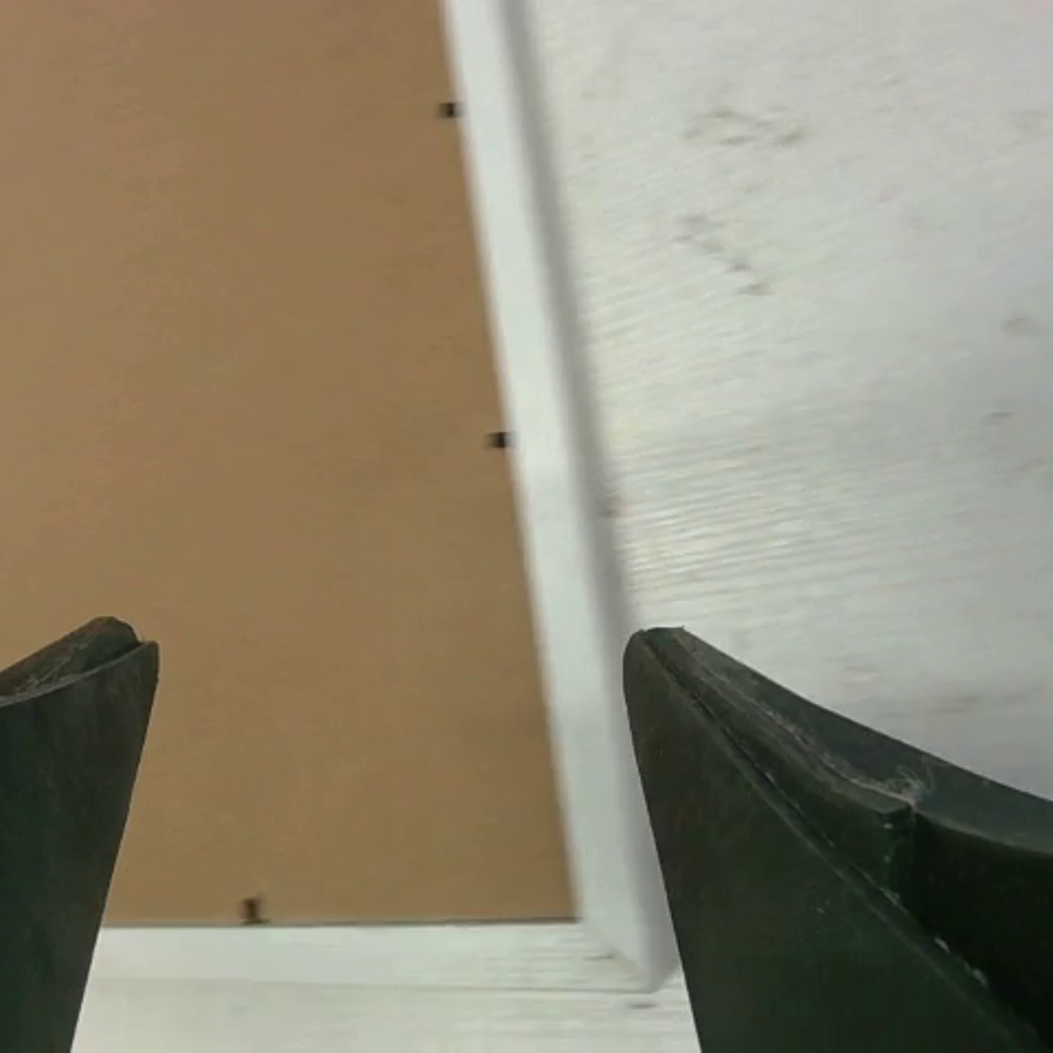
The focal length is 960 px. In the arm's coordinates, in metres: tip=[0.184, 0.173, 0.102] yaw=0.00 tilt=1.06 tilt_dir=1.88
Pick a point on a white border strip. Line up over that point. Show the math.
White border strip: at (575, 582)
Spot straight below the gripper: (583, 637)
Error right in the picture ~ -0.002 m
Error up in the picture ~ 0.014 m
Picture right, in the arm's axes = (cos(yaw), sin(yaw)) = (cos(0.00), sin(0.00)) = (1.000, 0.000)
Picture up, in the arm's axes = (-sin(yaw), cos(yaw)) = (0.000, 1.000)
Move = error right * picture right + error up * picture up = -0.002 * (1.000, 0.000) + 0.014 * (0.000, 1.000) = (-0.002, 0.014) m
Target = tip + move = (0.184, 0.173) + (-0.002, 0.014) = (0.182, 0.187) m
Length of the move = sqrt((-0.002)**2 + 0.014**2) = 0.014 m
Lined up to begin with (within 0.02 m)? 0.014 < 0.02, so yes
